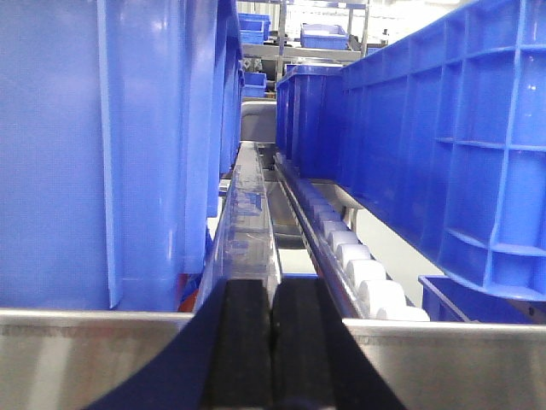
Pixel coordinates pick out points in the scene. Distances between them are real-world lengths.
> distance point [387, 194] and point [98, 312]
Approximately 28.0 centimetres.
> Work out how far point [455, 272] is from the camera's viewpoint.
Approximately 25.5 centimetres.
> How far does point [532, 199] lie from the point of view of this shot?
Approximately 22.3 centimetres.
